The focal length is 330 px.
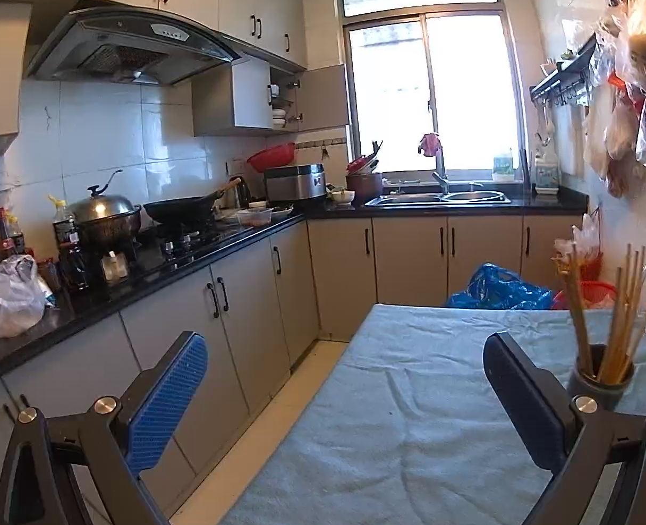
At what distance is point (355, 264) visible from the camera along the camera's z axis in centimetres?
168.9

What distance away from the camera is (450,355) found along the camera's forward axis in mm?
497

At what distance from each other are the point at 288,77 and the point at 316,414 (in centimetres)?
217.5

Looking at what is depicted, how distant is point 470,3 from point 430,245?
1678 millimetres

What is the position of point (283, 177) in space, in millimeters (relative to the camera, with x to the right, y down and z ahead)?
(-209, -443, 1674)

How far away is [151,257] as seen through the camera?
1.040 meters

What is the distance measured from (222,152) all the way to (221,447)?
1.584 meters

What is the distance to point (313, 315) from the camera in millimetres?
1843

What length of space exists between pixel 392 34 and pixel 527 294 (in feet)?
6.431

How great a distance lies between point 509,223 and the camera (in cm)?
132.0

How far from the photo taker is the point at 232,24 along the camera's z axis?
121.7 centimetres

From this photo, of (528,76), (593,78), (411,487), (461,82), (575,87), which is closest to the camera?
(411,487)

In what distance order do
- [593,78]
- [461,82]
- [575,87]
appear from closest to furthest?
[593,78], [575,87], [461,82]

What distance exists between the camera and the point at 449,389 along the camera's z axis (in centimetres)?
42.0

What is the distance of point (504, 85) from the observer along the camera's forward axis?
1611mm

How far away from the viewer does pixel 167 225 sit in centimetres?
125.4

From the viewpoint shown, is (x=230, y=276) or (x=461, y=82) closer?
(x=230, y=276)

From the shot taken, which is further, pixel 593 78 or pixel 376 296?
pixel 376 296

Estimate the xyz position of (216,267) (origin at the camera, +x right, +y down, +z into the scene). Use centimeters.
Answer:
(-37.2, 1.9, 110.0)

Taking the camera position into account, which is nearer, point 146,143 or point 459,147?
point 146,143

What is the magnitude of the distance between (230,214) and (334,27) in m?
1.486

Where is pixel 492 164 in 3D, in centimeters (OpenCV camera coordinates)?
(105.7, -60.2, 178.5)

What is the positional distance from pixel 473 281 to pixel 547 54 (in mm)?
1549
